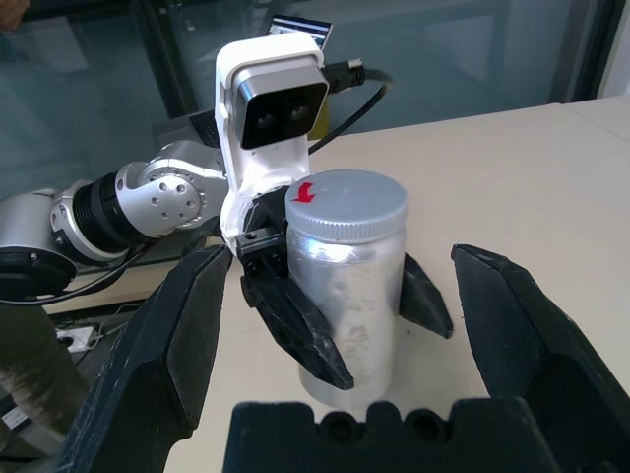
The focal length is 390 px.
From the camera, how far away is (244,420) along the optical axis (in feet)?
0.200

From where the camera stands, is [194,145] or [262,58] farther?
[194,145]

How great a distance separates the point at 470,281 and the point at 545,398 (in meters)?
0.039

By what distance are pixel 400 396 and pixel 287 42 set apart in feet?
0.711

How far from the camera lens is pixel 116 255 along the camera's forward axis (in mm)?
302

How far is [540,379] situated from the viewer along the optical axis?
0.078 m

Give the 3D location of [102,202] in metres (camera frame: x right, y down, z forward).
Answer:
(-0.146, -0.024, 0.268)

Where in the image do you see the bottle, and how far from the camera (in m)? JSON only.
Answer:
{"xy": [346, 267], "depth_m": 0.147}

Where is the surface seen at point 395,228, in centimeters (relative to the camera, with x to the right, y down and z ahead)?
(3.2, -0.3, 14.5)

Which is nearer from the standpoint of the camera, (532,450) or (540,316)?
(532,450)

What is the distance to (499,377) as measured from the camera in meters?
0.093

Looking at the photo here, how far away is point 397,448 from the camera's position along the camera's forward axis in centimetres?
5.6

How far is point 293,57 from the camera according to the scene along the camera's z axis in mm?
178

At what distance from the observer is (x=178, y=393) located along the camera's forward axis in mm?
79

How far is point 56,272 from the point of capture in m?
0.294

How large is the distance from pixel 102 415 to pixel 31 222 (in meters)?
0.285

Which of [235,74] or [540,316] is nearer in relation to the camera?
[540,316]

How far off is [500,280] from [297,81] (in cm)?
12.0
